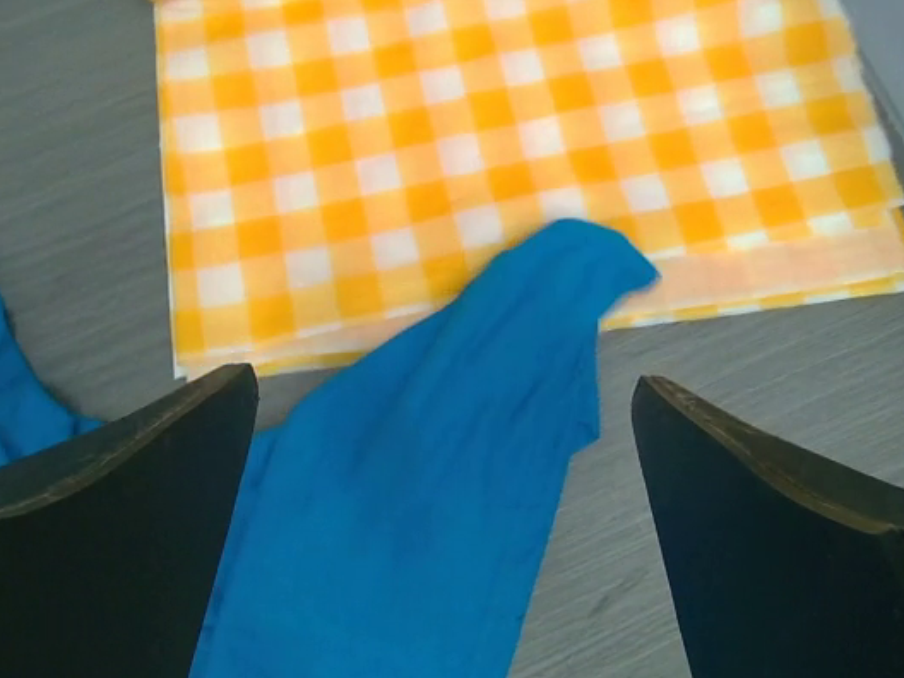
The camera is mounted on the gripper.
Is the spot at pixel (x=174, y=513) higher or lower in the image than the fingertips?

lower

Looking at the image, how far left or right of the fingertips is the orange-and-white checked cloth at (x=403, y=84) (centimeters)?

left by 3.0 cm

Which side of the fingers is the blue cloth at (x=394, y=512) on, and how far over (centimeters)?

left by 2.8 cm

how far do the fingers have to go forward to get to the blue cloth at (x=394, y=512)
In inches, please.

approx. 2.4 in

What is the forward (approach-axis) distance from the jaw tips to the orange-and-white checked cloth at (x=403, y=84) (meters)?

approx. 0.303 m

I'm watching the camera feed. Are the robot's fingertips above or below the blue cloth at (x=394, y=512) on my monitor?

above

